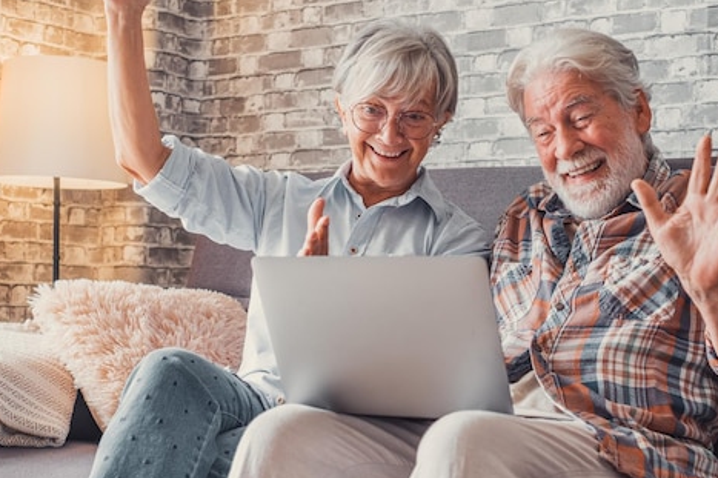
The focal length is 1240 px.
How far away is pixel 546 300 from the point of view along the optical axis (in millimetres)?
2035

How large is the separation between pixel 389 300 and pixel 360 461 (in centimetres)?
28

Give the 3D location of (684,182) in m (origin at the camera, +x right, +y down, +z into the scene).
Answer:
(0.55, -0.10, 2.07)

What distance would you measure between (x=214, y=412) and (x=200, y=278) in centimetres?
107

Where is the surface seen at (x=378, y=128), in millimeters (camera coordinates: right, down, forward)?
(36, -201, 2250)

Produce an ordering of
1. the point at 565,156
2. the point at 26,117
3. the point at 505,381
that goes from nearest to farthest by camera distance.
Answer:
the point at 505,381 < the point at 565,156 < the point at 26,117

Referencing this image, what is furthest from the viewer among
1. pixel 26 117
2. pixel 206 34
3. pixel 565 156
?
pixel 206 34

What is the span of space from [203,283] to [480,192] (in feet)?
2.53

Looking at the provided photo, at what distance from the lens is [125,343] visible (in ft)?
8.01

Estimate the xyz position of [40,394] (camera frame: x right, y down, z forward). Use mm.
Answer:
(-579, 282, 2282)

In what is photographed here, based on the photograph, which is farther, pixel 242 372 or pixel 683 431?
pixel 242 372

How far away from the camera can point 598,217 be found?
208 cm

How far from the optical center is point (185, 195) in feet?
7.36

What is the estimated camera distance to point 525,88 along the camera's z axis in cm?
219

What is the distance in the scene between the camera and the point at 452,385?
166 cm

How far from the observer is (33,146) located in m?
3.47

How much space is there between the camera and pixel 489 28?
11.8 feet

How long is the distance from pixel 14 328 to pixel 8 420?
0.41 m

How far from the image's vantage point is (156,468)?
68.4 inches

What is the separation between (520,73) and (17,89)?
182 centimetres

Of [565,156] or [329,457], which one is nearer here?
[329,457]

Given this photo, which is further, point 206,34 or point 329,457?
point 206,34

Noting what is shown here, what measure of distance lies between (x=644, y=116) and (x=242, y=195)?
0.74 meters
